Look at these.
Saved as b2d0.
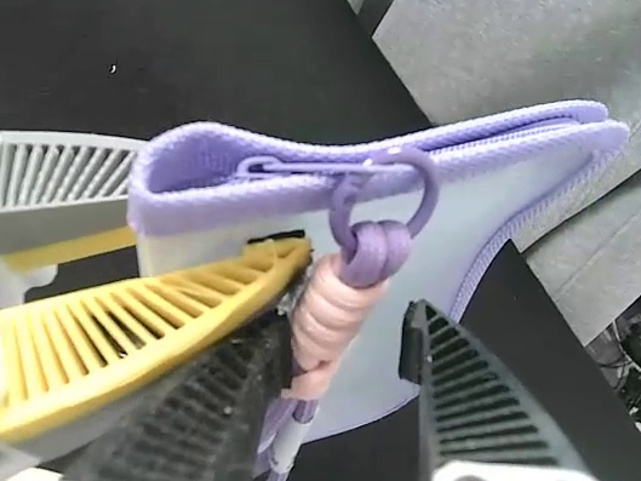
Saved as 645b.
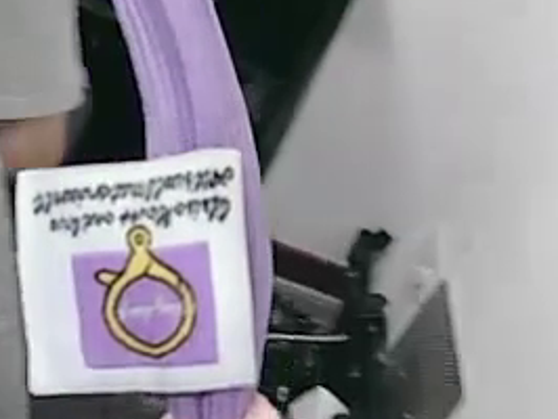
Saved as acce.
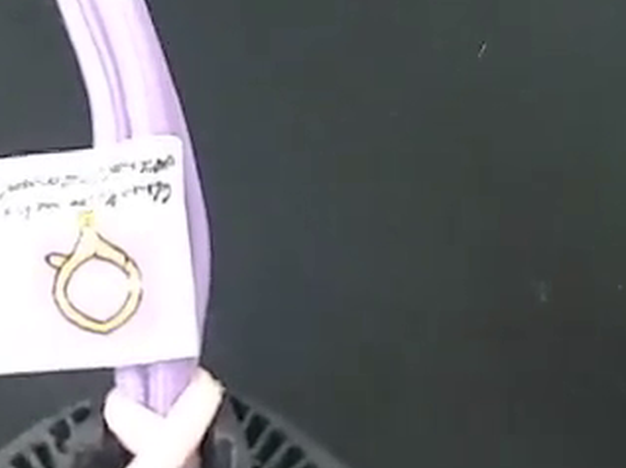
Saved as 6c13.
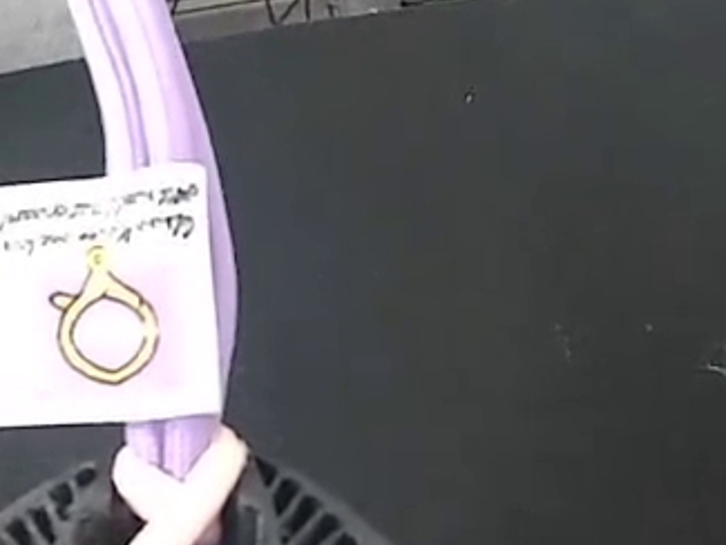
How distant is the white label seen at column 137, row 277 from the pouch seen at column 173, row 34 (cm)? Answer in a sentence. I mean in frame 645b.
The straight-line distance between the pouch seen at column 173, row 34 and the white label seen at column 137, row 277 is 3.5 centimetres.
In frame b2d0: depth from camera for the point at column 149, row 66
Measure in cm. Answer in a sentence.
In camera coordinates, the point at column 149, row 66 has a depth of 43.0 centimetres.
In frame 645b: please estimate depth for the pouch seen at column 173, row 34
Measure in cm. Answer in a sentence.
Measured from the camera, the pouch seen at column 173, row 34 is 13.3 centimetres away.
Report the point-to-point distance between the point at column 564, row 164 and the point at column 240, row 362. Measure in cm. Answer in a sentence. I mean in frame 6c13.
The vector from the point at column 564, row 164 to the point at column 240, row 362 has a length of 14.0 centimetres.
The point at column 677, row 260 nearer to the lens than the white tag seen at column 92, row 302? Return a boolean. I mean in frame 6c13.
False
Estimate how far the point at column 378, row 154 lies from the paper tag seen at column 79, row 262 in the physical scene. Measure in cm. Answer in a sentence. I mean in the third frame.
The straight-line distance between the paper tag seen at column 79, row 262 and the point at column 378, row 154 is 24.9 centimetres.
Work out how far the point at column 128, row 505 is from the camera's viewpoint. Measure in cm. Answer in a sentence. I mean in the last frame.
The distance from the camera to the point at column 128, row 505 comes out to 12.6 centimetres.
